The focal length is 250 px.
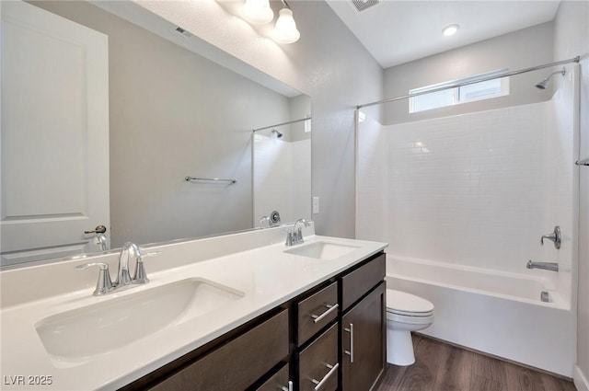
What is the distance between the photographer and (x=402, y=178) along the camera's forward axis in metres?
2.94

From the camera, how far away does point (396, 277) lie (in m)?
2.26

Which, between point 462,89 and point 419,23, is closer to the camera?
point 419,23

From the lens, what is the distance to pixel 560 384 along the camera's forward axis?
158 cm

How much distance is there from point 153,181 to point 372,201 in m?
2.25

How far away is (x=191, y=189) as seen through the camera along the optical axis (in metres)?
1.13

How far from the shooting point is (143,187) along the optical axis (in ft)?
3.19

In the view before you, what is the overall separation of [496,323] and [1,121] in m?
2.76

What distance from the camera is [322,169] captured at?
1950 millimetres

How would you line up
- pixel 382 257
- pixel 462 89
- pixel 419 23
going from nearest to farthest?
1. pixel 382 257
2. pixel 419 23
3. pixel 462 89

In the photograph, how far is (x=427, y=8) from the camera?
2.01 metres

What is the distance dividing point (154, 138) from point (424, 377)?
82.3 inches

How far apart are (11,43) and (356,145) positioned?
2.20 metres

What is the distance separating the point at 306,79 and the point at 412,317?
5.78 feet

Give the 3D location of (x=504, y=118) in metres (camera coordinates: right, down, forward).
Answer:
(1.99, -0.73, 2.41)

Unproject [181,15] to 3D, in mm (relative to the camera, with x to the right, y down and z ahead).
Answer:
(-472, -755, 1063)

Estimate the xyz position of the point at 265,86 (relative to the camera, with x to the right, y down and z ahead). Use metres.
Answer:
(-0.17, -0.64, 1.49)

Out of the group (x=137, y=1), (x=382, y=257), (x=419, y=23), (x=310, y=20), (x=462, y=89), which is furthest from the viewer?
(x=462, y=89)

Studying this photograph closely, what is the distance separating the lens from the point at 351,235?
2332mm

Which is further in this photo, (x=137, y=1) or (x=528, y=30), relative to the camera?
(x=528, y=30)

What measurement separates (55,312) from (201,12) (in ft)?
4.03

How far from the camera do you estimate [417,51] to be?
8.73 feet

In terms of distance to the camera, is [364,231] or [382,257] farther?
[364,231]
